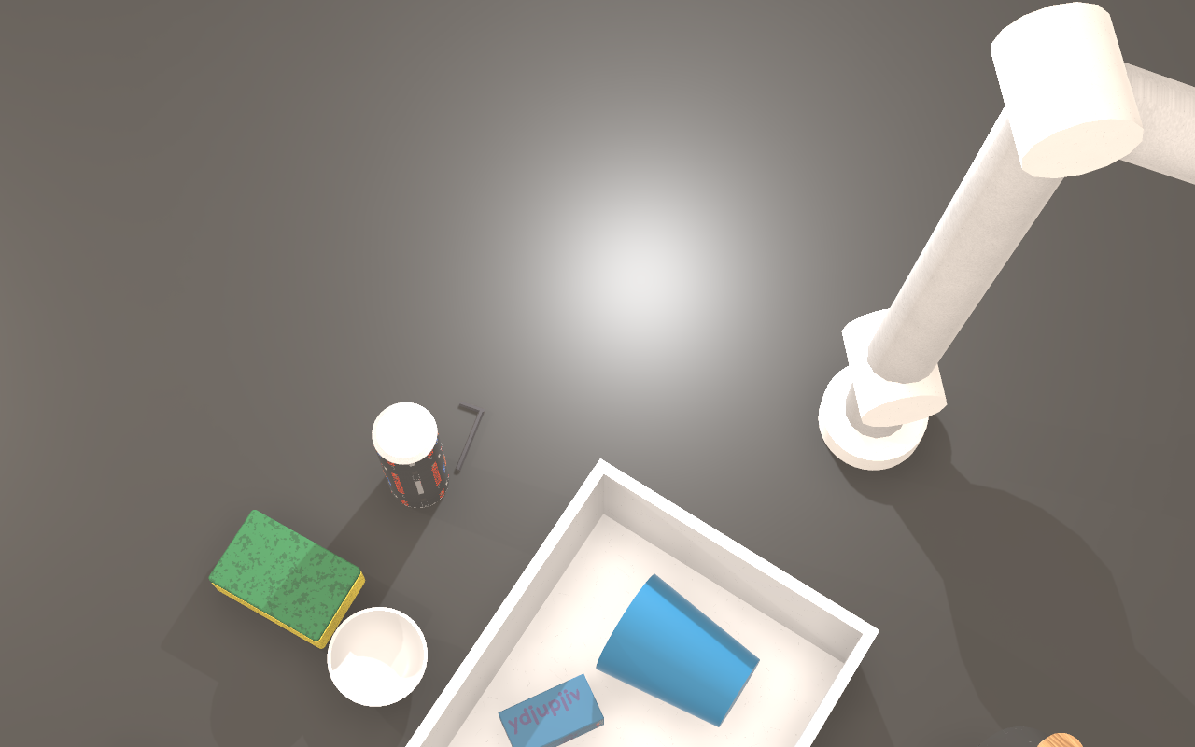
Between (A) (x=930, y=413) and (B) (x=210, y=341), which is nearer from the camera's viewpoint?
(A) (x=930, y=413)

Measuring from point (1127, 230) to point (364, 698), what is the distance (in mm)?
809

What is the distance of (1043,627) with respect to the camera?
60.09 inches

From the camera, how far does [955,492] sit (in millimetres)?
1568

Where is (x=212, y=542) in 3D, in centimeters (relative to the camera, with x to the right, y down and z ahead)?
(-33.3, 14.6, 155.3)

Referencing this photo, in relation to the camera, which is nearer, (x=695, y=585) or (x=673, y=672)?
(x=673, y=672)

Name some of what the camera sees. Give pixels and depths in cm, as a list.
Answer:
- box (553, 715): 146.3 cm
- cup (677, 654): 143.1 cm

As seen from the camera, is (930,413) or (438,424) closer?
(930,413)

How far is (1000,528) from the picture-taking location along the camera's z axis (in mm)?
1557

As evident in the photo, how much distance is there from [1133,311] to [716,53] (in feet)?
1.503

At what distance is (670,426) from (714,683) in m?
0.259

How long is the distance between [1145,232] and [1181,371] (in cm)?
13.7

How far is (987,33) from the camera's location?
172.9cm

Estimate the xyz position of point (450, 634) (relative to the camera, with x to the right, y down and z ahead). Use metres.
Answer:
(-0.125, 0.222, 1.525)

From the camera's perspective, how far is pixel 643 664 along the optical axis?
143.5 centimetres

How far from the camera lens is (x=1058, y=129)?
1.009 metres

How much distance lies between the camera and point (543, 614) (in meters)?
1.527

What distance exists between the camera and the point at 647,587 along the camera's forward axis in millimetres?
1450
